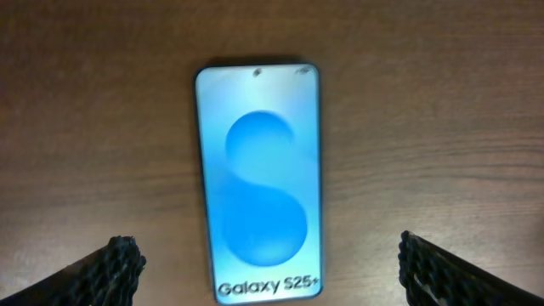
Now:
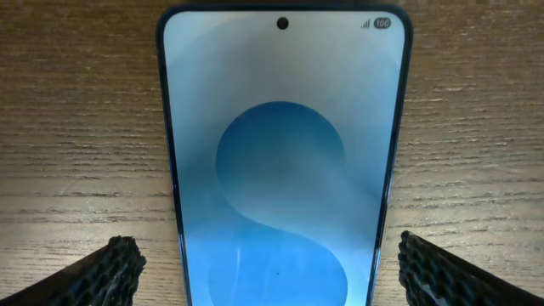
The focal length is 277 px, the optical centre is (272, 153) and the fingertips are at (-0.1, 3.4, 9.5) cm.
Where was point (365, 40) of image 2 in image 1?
[297, 78]
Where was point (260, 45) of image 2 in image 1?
[246, 84]
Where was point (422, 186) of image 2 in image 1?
[344, 155]
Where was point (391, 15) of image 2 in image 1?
[309, 65]
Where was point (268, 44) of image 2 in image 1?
[250, 83]
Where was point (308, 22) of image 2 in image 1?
[269, 72]
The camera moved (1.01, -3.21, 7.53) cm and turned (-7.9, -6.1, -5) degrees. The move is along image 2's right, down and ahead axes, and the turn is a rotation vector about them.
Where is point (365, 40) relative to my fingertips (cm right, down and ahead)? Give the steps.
Same point in image 1: (297, 78)
Lens distortion: small
Corrected for the turn = (297, 78) rotated by (7.9, 6.1, 5) degrees = (338, 37)
Shift in x = 338 - 365 = -27 px
Pixels from centre = 338 - 272 = 66 px
Depth = (focal length * move right - pixels from centre * move ahead) / shift = (277 * 1.01 - 66 * 7.53) / (-27) = (279.77 - 496.98) / (-27) = -217.21 / (-27) = 8.0 cm
Right of the camera = (x - centre x) * depth / focal length = (365 - 272) * 8.0 / 277 = 2.7 cm
Down from the camera = (y - centre y) * depth / focal length = (40 - 153) * 8.0 / 277 = -3.3 cm
Offset = (right, down, depth) - fingertips = (2.7, -3.3, 8.0) - (-0.1, 3.4, 9.5) = (2.8, -6.7, -1.5) cm
Between the fingers? no
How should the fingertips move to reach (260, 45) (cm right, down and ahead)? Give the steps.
Same point in image 1: (246, 84)
Lens distortion: small
Corrected for the turn = (246, 84) rotated by (7.9, 6.1, 5) degrees = (283, 41)
Shift in x = 283 - 260 = 23 px
Pixels from centre = 283 - 272 = 11 px
Depth = (focal length * move right - pixels from centre * move ahead) / shift = (277 * 1.01 - 11 * 7.53) / 23 = (279.77 - 82.83) / 23 = 196.94 / 23 = 8.6 cm
Right of the camera = (x - centre x) * depth / focal length = (260 - 272) * 8.6 / 277 = -0.4 cm
Down from the camera = (y - centre y) * depth / focal length = (45 - 153) * 8.6 / 277 = -3.4 cm
Offset = (right, down, depth) - fingertips = (-0.4, -3.4, 8.6) - (-0.1, 3.4, 9.5) = (-0.3, -6.8, -0.9) cm
Between the fingers? no
